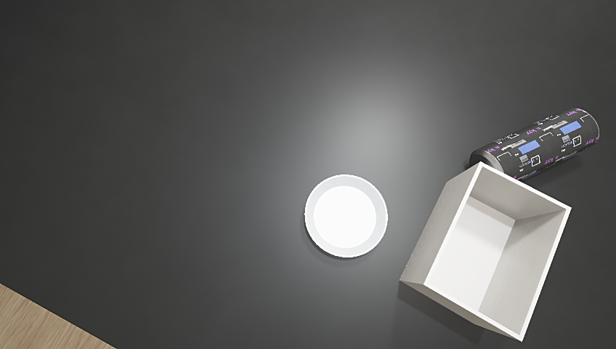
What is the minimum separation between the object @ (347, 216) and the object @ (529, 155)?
roughly 0.12 m
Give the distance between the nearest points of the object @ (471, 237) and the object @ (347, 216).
roughly 0.04 m
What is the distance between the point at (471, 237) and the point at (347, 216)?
roughly 0.15 m
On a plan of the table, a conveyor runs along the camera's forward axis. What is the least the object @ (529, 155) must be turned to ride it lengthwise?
roughly 67°
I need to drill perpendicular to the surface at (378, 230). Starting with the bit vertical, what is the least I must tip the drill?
roughly 56°
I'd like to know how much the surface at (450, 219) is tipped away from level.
roughly 89°
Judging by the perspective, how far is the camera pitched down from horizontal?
roughly 74°
